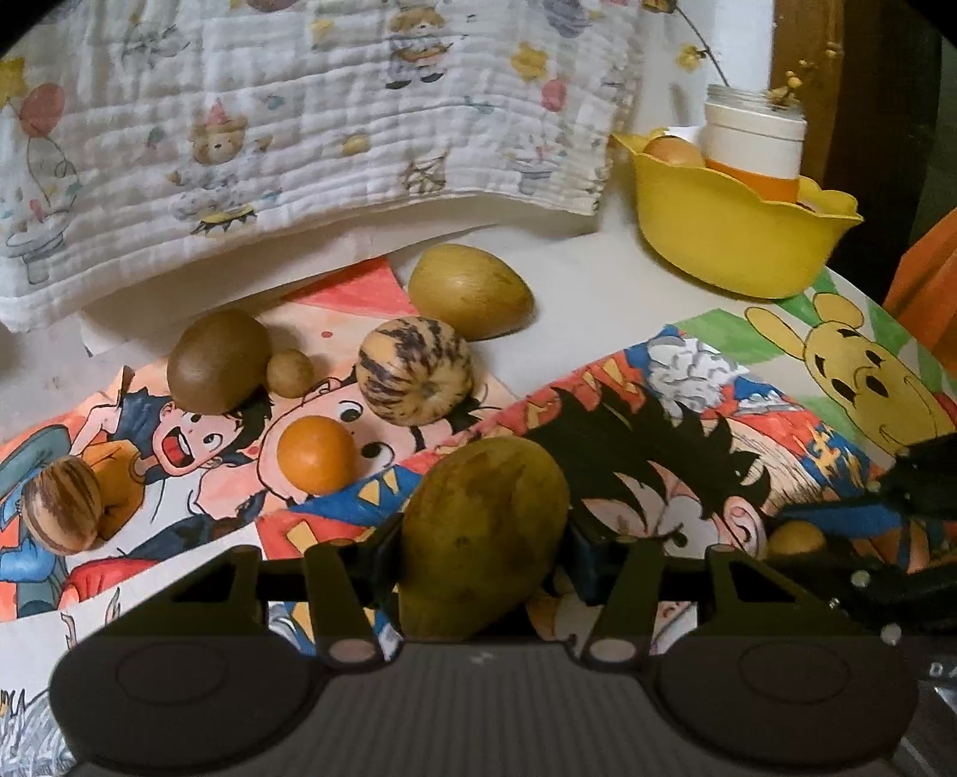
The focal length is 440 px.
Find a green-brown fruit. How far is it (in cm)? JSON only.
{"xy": [486, 516], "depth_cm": 11.9}
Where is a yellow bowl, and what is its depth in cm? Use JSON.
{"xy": [746, 244], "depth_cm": 25.3}
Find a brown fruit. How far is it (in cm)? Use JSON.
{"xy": [221, 357], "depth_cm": 20.3}
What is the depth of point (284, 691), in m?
0.047
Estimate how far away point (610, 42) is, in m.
0.225
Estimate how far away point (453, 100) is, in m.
0.220
